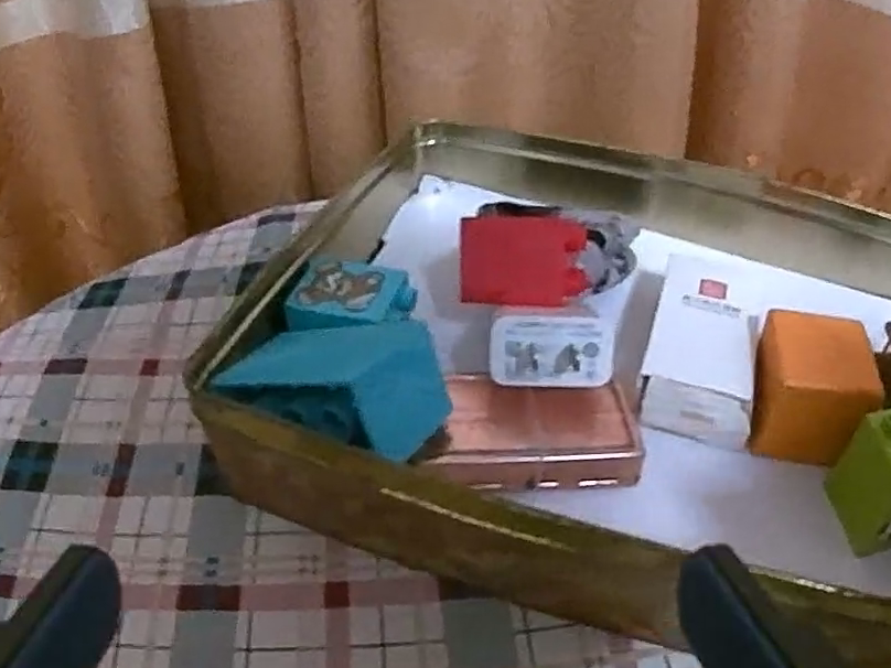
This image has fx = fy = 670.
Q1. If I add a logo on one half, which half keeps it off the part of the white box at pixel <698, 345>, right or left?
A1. left

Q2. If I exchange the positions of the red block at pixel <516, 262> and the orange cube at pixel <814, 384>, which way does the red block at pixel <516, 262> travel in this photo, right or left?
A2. right

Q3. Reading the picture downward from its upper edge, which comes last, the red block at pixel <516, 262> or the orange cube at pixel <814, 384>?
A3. the orange cube

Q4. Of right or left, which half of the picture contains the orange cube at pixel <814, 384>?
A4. right

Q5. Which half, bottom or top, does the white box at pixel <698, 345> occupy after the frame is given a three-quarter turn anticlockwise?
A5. bottom

